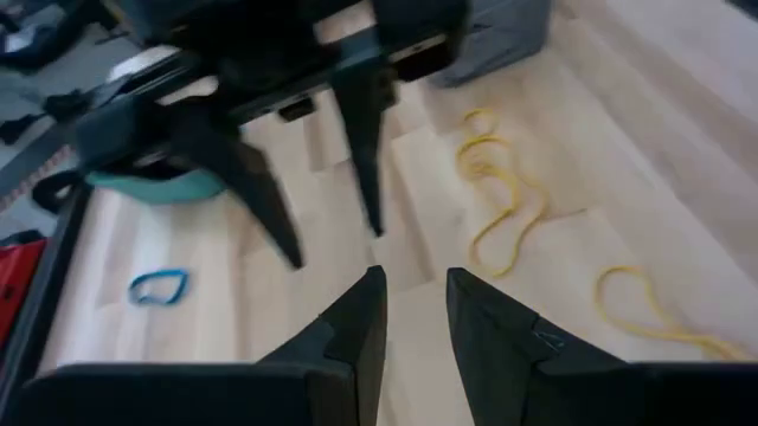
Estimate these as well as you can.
Work out how much the end effector should move sideways and vertically to point at the grey basket located at 506,36.
1: right by 10.3 cm and down by 9.2 cm
2: left by 10.3 cm and up by 9.2 cm
3: right by 10.3 cm and up by 9.2 cm
4: left by 10.3 cm and down by 9.2 cm
Answer: 3: right by 10.3 cm and up by 9.2 cm
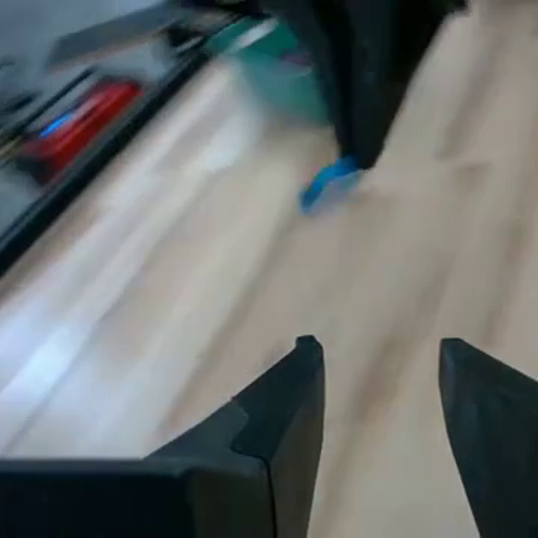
Work out how much the end effector should move sideways and vertically to point at the teal basket located at 283,82.
1: left by 6.0 cm and down by 6.8 cm
2: left by 6.0 cm and up by 6.8 cm
3: right by 6.0 cm and down by 6.8 cm
4: right by 6.0 cm and up by 6.8 cm
Answer: 2: left by 6.0 cm and up by 6.8 cm
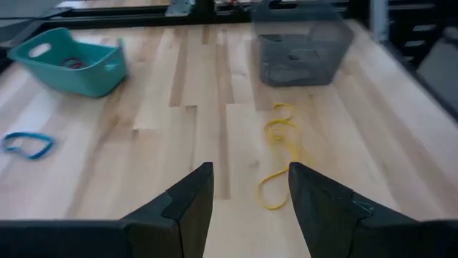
Work out how much the end effector should move sideways and vertically to point at the teal basket located at 91,79.
1: left by 21.5 cm and up by 1.1 cm
2: right by 21.5 cm and up by 1.1 cm
Answer: 1: left by 21.5 cm and up by 1.1 cm
